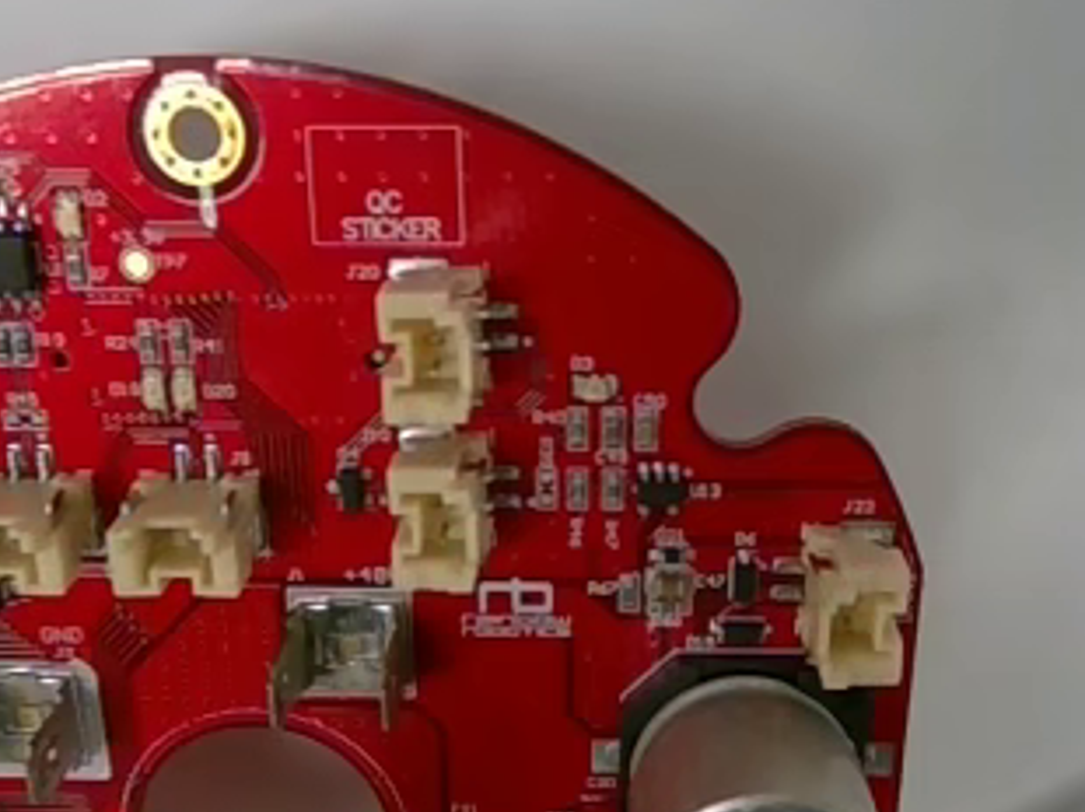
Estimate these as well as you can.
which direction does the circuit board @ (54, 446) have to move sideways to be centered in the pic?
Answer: right
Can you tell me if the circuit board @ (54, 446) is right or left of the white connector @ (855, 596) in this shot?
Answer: left
